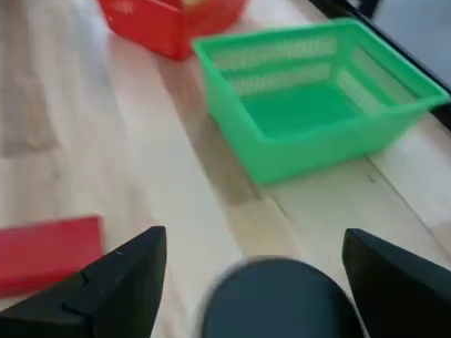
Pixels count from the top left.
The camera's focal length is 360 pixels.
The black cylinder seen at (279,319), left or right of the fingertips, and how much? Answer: right 4 millimetres
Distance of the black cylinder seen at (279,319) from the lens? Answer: approximately 90 millimetres
